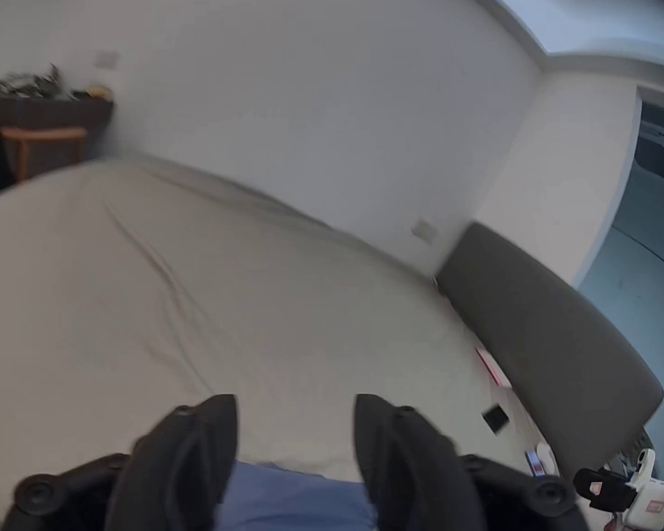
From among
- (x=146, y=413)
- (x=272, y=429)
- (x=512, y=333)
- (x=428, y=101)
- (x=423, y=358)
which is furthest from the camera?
(x=428, y=101)

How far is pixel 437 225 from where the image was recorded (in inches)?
63.01

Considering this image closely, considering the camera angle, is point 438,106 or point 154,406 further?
point 438,106

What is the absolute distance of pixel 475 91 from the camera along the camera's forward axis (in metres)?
1.233

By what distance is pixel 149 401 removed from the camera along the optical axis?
250 millimetres

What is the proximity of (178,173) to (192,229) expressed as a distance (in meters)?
0.583

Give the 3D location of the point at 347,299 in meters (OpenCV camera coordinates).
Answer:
(0.051, 0.107, 0.814)

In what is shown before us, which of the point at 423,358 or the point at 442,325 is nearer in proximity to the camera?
the point at 423,358

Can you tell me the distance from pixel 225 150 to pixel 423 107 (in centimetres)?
110.8

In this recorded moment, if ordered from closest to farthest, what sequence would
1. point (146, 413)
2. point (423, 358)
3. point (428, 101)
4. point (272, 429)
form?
1. point (146, 413)
2. point (272, 429)
3. point (423, 358)
4. point (428, 101)

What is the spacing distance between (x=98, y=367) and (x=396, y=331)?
0.772 metres

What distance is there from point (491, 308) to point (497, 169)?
37.24 inches

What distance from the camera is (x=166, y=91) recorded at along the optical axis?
3.253 ft

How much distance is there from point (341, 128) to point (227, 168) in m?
0.640

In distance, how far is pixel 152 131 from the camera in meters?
1.072

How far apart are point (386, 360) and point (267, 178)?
1099 millimetres

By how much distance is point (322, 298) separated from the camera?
2.427ft

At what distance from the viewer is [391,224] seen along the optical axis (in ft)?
5.090

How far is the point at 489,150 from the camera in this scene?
4.649 feet

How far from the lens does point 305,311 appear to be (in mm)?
638

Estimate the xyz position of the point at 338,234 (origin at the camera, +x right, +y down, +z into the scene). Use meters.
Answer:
(0.038, -0.171, 1.436)

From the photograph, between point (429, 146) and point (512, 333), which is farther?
point (429, 146)

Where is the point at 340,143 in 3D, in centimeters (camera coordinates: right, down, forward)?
(5.6, -64.8, 130.2)
